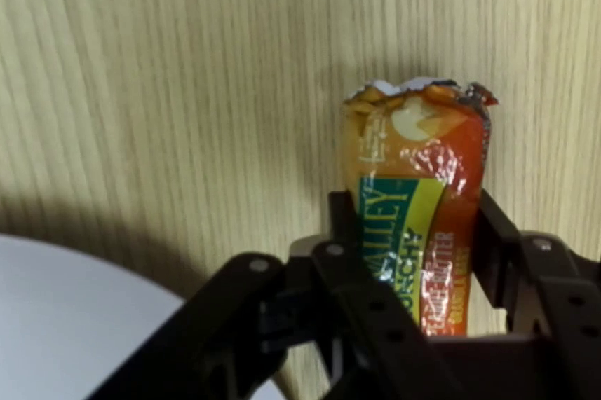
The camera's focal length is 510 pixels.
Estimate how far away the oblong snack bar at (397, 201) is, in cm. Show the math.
Actual span ~ 3.6 cm
Endpoints: (352, 195), (476, 212)
Span in pixels = sqrt((476 - 352)**2 + (212 - 195)**2) = 125 px
Distance from the camera = focal length * actual span / span in pixels = 510 * 3.6 / 125 = 14.7 cm
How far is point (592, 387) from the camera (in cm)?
7.3
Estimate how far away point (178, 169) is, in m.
0.182
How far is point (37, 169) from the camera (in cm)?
17.7
